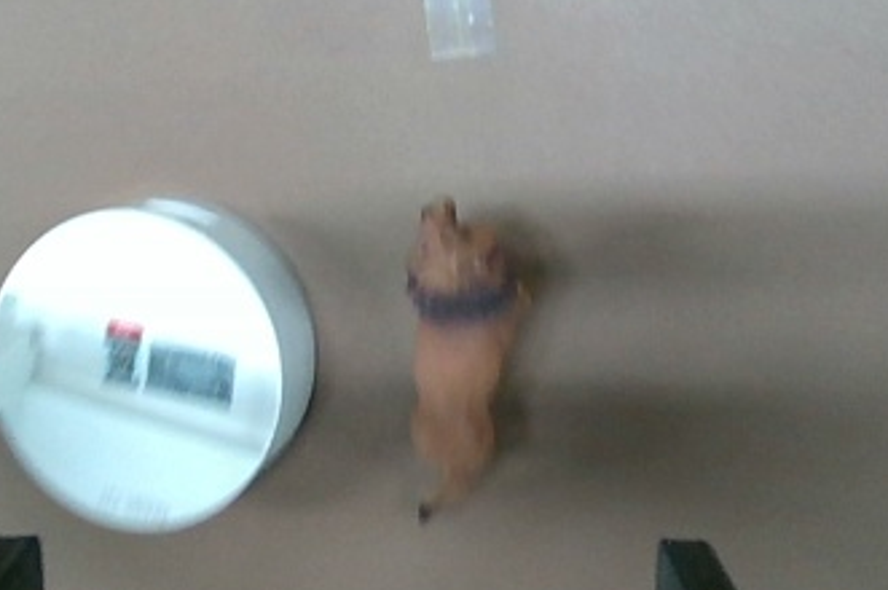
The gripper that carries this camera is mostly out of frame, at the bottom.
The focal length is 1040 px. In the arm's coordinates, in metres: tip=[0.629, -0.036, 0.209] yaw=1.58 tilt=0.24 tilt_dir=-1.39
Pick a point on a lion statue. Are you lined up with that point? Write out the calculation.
Lion statue: at (462, 349)
Where the gripper would land: (504, 311)
Offset right in the image ≈ -0.013 m
Offset up in the image ≈ -0.013 m
Image right, in the arm's axes = (cos(yaw), sin(yaw)) = (cos(1.58), sin(1.58)) = (-0.009, 1.000)
Image up, in the arm's axes = (-sin(yaw), cos(yaw)) = (-1.000, -0.009)
Move = offset right · image right + offset up · image up = -0.013 · (-0.009, 1.000) + (-0.013) · (-1.000, -0.009) = (0.013, -0.013) m
Target = tip + move = (0.629, -0.036) + (0.013, -0.013) = (0.642, -0.049) m
Distance to move = √(0.013² + (-0.013)²) = 0.018 m
Lined up (within 0.02 m)? 0.018 < 0.02, so yes
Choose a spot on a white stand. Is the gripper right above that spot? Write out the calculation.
White stand: at (156, 368)
Where the gripper would land: (504, 311)
Offset right in the image ≈ -0.131 m
Offset up in the image ≈ -0.035 m
Image right, in the arm's axes = (cos(yaw), sin(yaw)) = (cos(1.58), sin(1.58)) = (-0.009, 1.000)
Image up, in the arm's axes = (-sin(yaw), cos(yaw)) = (-1.000, -0.009)
Move = offset right · image right + offset up · image up = -0.131 · (-0.009, 1.000) + (-0.035) · (-1.000, -0.009) = (0.036, -0.131) m
Target = tip + move = (0.629, -0.036) + (0.036, -0.131) = (0.665, -0.167) m
Distance to move = √(0.036² + (-0.131)²) = 0.136 m
Lined up (within 0.02 m)? 0.136 ≥ 0.02, so no
